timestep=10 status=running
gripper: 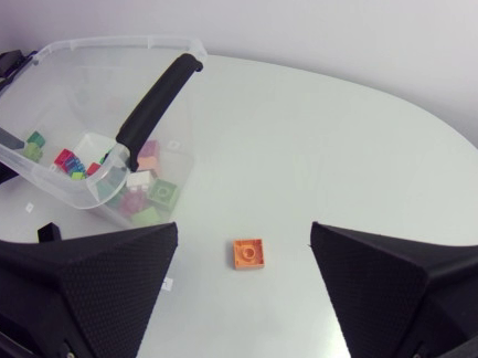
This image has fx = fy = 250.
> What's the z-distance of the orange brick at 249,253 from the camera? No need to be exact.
Roughly 11 in.
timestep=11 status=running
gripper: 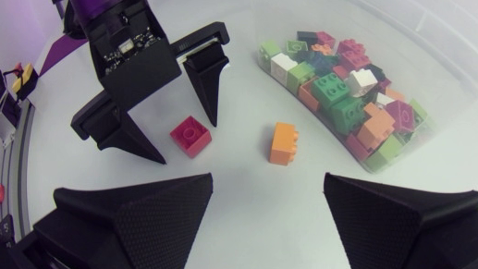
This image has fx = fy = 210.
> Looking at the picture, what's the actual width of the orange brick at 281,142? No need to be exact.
Roughly 1 in.
